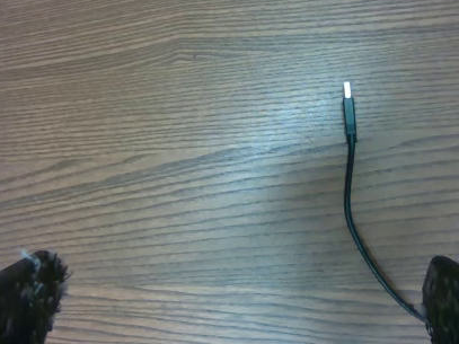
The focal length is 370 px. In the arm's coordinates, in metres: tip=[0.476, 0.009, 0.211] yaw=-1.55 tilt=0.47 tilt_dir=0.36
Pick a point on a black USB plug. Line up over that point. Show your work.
Black USB plug: pixel (347, 105)
Where the gripper would land: (291, 183)
Offset right in the picture ≈ 0.045 m
Offset up in the picture ≈ 0.065 m
Picture right, in the arm's axes = (cos(yaw), sin(yaw)) = (cos(-1.55), sin(-1.55)) = (0.021, -1.000)
Picture up, in the arm's axes = (-sin(yaw), cos(yaw)) = (1.000, 0.021)
Move = offset right · picture right + offset up · picture up = 0.045 · (0.021, -1.000) + 0.065 · (1.000, 0.021) = (0.066, -0.044) m
Goal = tip + move = (0.476, 0.009) + (0.066, -0.044) = (0.542, -0.035) m
Length of the move = √(0.066² + (-0.044)²) = 0.079 m
Lined up already (within 0.02 m)? 0.079 ≥ 0.02, so no
